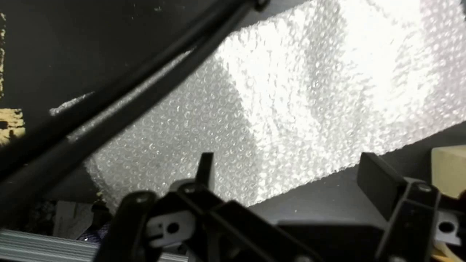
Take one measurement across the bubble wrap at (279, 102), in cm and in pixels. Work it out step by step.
Real span ≈ 21.7 cm
Opposite edges: (250, 26), (310, 181)
Apparent span = √((310 - 250)² + (181 - 26)²) = 166 px
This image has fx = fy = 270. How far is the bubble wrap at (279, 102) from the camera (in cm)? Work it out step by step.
Distance from the camera = focal length × real span / apparent span = 270 × 21.7 / 166 = 35.3 cm
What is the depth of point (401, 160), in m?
0.36
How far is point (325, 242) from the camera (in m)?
0.09
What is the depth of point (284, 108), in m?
0.34
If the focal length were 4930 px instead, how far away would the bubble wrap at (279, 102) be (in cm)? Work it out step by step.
Distance from the camera = focal length × real span / apparent span = 4930 × 21.7 / 166 = 644.5 cm
